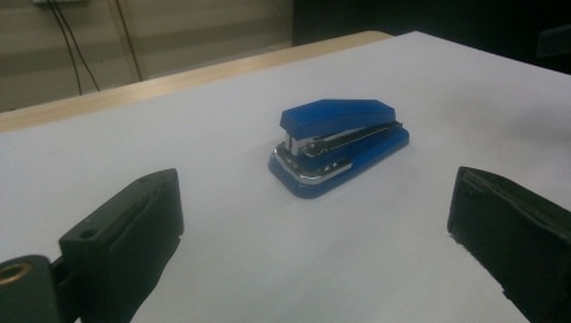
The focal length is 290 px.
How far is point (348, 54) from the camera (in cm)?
45.6
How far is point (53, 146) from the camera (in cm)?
26.5
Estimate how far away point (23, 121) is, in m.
0.334
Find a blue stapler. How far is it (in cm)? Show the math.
Pixel: (344, 132)
Edge pixels: (273, 171), (385, 104)
Size in pixels = √((385 − 273)² + (171 − 104)²) = 131 px
Physical size ≈ 11.6 cm
Distance from the camera = focal length × physical size / size in pixels = 290 × 11.6 / 131 = 25.7 cm
